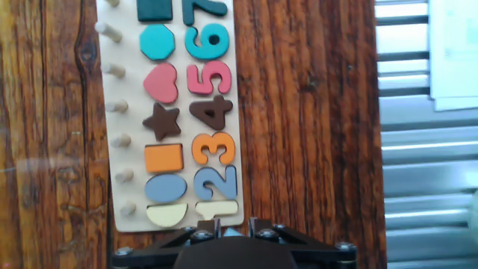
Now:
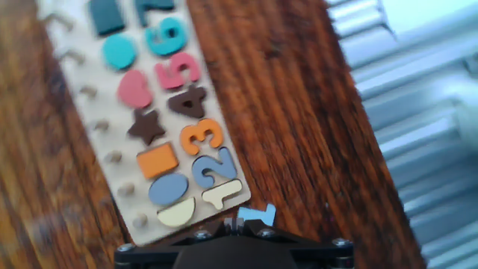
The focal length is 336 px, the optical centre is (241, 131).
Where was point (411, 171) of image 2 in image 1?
[409, 247]
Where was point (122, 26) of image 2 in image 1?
[168, 18]
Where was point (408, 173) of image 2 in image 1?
[405, 248]
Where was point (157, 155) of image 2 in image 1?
[165, 152]
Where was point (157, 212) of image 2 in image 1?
[148, 206]
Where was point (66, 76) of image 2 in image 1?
[99, 50]
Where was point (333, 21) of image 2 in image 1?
[379, 75]
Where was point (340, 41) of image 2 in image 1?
[380, 97]
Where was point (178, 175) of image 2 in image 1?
[179, 178]
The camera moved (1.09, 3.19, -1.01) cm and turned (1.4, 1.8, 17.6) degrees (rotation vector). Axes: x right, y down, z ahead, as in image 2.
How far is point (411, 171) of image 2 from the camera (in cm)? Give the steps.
Match in image 1: (409, 247)
Lens distortion: small
With the camera's turn undone = (409, 247) rotated by (-1.4, -1.8, -17.6) degrees = (425, 200)
Disparity in y = 200 - 171 = 29 px
Pixels from centre = 200 - 131 = 69 px
Depth = (focal length * move down - pixels from centre * move ahead) / disparity = (336 * 3.19 - 69 * (-1.01)) / 29 = (1071.84 - (-69.69)) / 29 = 1141.53 / 29 = 39.4 cm
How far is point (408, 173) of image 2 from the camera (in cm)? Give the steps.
Match in image 1: (405, 248)
Lens distortion: small
With the camera's turn undone = (405, 248) rotated by (-1.4, -1.8, -17.6) degrees = (422, 202)
Disparity in y = 202 - 173 = 29 px
Pixels from centre = 202 - 131 = 71 px
Depth = (focal length * move down - pixels from centre * move ahead) / disparity = (336 * 3.19 - 71 * (-1.01)) / 29 = (1071.84 - (-71.71)) / 29 = 1143.55 / 29 = 39.4 cm
